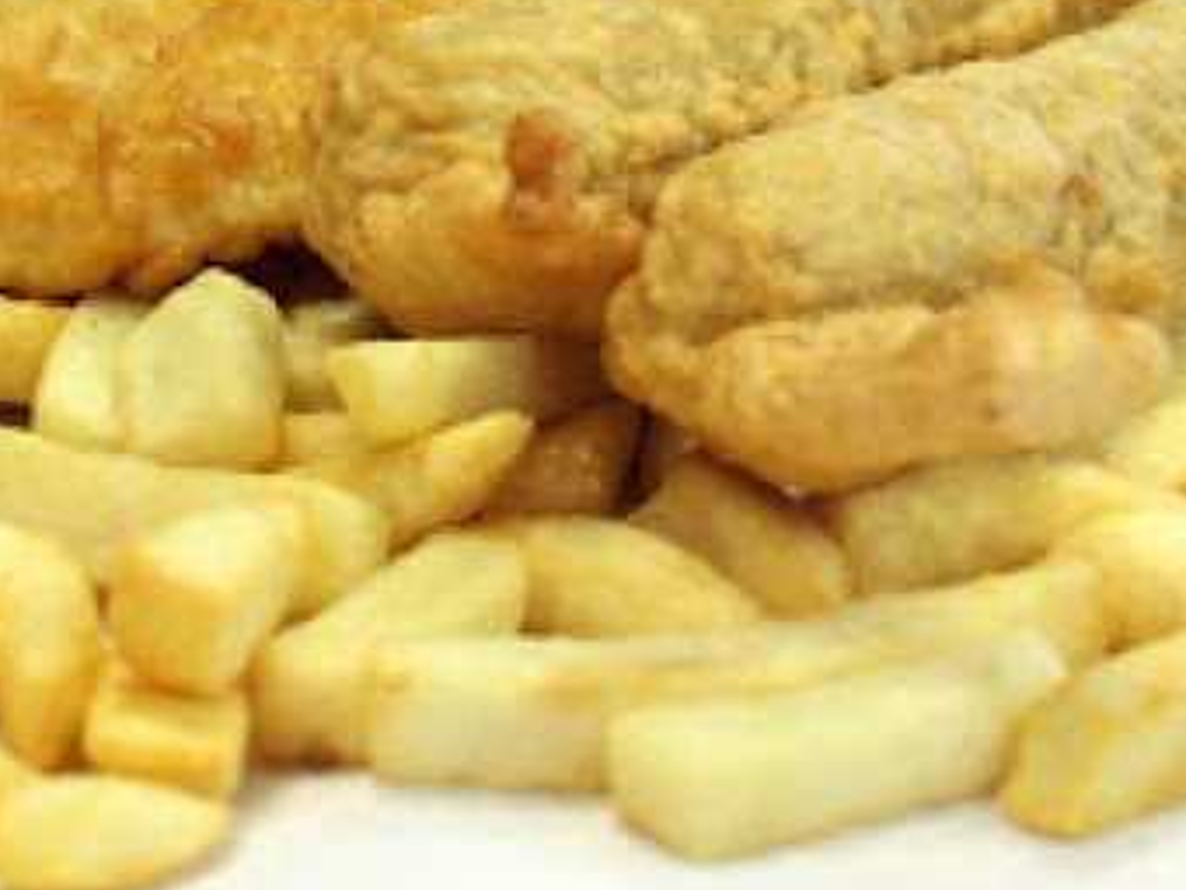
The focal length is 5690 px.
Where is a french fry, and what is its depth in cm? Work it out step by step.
Location: (626, 675)
Endpoints: (263, 717), (1100, 598)
Span in the image = √((1100 − 263)² + (717 − 598)²) = 845 px
Physical span ≈ 10.8 cm
Distance from the camera = focal length × physical span ÷ span in the image = 5690 × 10.8 ÷ 845 = 72.7 cm
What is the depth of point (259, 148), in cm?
80.2
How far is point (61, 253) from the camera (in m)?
0.80
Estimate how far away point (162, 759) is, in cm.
72.1
